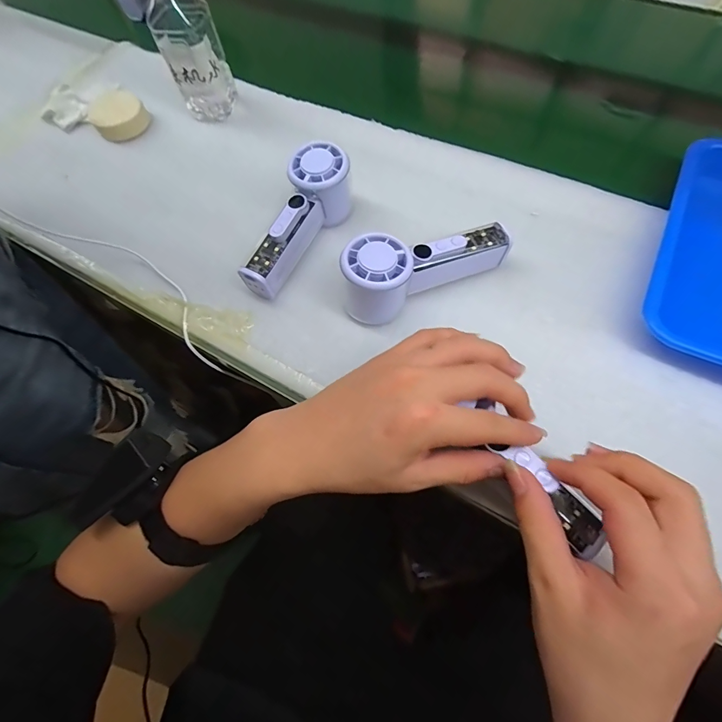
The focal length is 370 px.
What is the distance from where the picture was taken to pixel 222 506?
0.768 feet

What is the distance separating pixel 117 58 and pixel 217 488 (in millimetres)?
630

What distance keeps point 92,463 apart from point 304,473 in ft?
1.136

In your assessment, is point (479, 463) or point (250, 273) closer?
point (479, 463)

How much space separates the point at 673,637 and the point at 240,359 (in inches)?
12.58

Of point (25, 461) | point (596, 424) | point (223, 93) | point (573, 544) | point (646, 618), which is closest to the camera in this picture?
point (646, 618)

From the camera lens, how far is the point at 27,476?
15.13 inches

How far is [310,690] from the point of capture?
38.0cm

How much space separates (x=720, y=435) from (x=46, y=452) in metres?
0.603

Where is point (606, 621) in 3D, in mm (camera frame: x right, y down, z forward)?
(114, 121, 175)

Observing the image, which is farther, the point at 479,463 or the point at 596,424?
the point at 596,424

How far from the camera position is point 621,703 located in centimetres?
16.8

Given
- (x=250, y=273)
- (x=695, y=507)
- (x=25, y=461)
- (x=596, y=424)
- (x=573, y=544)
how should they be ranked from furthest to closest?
(x=25, y=461)
(x=250, y=273)
(x=596, y=424)
(x=573, y=544)
(x=695, y=507)

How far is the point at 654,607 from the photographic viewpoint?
0.162 metres

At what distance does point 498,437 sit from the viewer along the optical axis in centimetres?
21.7

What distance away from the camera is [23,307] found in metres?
0.386

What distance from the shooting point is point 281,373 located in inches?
12.78

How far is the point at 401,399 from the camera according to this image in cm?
20.7

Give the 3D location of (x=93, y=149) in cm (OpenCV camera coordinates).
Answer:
(-32.9, -26.0, 46.1)

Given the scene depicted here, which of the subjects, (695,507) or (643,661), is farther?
(695,507)

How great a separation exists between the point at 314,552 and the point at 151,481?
10.09 inches

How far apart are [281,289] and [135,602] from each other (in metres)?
0.275

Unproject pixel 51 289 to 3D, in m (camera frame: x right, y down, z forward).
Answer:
(-0.384, -0.088, 0.464)
